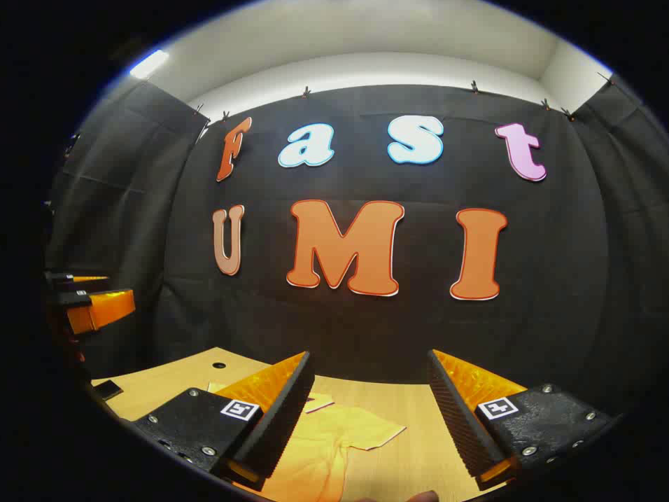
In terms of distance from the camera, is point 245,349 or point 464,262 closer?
point 464,262

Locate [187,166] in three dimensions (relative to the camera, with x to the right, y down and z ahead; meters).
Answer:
(-0.802, -0.500, 0.923)

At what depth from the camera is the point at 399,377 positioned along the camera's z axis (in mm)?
614

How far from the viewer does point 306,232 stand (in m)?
0.69

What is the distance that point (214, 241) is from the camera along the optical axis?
2.690 ft

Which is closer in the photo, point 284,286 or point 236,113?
point 284,286

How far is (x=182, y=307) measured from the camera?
2.481 ft

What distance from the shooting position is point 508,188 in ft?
1.72

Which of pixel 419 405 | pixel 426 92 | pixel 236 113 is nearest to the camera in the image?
pixel 419 405

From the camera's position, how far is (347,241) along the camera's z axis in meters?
0.65

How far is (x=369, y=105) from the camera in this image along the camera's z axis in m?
0.71

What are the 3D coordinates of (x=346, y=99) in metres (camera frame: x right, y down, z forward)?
(0.019, -0.713, 0.735)

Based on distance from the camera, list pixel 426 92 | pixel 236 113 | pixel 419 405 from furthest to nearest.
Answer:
pixel 236 113
pixel 426 92
pixel 419 405

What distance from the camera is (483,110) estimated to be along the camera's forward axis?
55.3cm

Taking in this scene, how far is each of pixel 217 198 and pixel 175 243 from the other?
28.4 centimetres

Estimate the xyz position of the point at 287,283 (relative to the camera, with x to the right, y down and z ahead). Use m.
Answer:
(-0.155, 0.117, 0.713)

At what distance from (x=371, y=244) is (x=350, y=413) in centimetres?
54.2

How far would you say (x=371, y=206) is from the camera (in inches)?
25.29

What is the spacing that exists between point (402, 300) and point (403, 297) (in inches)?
0.41

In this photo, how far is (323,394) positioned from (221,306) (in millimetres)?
538

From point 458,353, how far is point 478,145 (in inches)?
30.94

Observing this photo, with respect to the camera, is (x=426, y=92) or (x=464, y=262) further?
(x=426, y=92)

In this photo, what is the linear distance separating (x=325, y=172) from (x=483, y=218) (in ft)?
1.73
